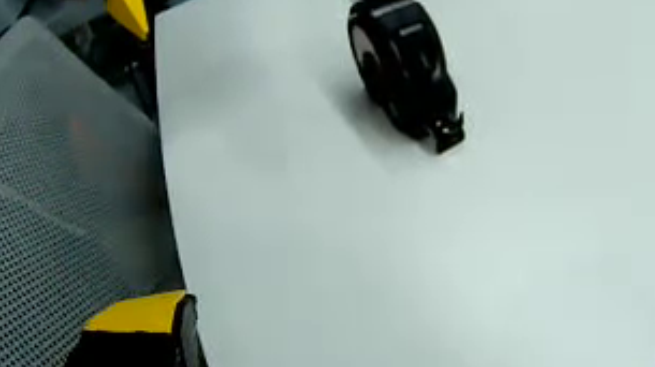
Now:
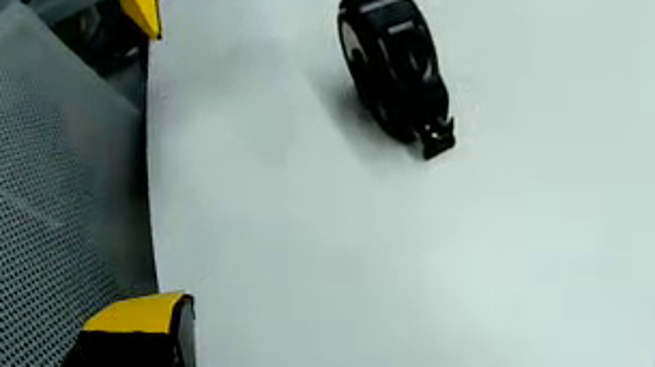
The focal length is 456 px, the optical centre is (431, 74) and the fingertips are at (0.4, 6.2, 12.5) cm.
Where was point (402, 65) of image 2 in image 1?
[414, 65]
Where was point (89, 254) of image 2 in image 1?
[113, 258]
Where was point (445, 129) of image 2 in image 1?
[455, 124]
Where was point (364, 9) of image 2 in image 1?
[375, 14]
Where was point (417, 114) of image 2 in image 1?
[427, 111]
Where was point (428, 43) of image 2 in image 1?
[436, 44]
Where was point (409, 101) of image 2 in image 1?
[418, 99]
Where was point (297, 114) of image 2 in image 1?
[306, 116]
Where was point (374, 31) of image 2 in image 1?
[386, 33]
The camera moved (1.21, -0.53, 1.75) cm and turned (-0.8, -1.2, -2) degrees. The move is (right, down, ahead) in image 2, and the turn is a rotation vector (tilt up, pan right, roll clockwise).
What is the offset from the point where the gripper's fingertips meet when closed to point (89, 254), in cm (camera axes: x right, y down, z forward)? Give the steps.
Same point in image 1: (113, 258)
Lens distortion: too large to triangulate
Depth by eye ≈ 21.4 cm
Right of the camera ≈ -21.9 cm
Down from the camera ≈ 11.5 cm
Offset = (right, down, depth) - fingertips = (-21.9, 11.5, 21.4) - (0.4, 6.2, 12.5) = (-22.3, 5.3, 8.9) cm
Between the fingers? no
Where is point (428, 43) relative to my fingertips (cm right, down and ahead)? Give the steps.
Same point in image 1: (436, 44)
Lens distortion: small
Corrected for the turn = (436, 44) rotated by (0.8, 1.2, 2) degrees = (447, 38)
Shift in x = 447 - 428 = 19 px
Pixels from centre = 447 - 431 = 16 px
Depth = (focal length · move right - pixels from centre · move ahead) / shift = (456 · 1.21 - 16 · 1.75) / 19 = (551.76 - 28) / 19 = 523.76 / 19 = 27.6 cm
Right of the camera = (x - centre x) · depth / focal length = (428 - 431) · 27.6 / 456 = -0.2 cm
Down from the camera = (y - centre y) · depth / focal length = (43 - 74) · 27.6 / 456 = -1.9 cm
Offset = (right, down, depth) - fingertips = (-0.2, -1.9, 27.6) - (0.4, 6.2, 12.5) = (-0.6, -8.1, 15.1) cm
Between the fingers? no
